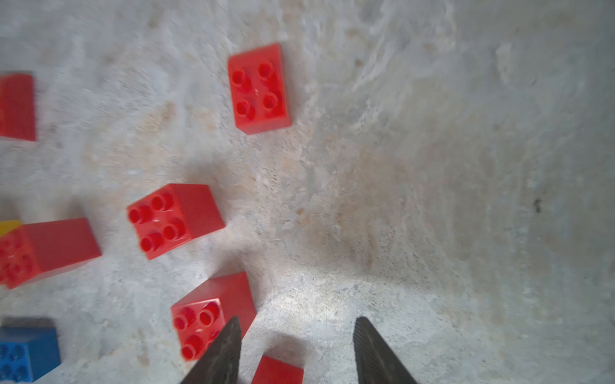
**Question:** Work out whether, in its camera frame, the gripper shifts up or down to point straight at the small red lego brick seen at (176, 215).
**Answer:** Shift up.

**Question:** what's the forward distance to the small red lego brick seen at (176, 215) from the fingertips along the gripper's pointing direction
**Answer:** 1.6 inches forward.

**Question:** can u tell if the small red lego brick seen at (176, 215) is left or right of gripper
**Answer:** Hmm, left.

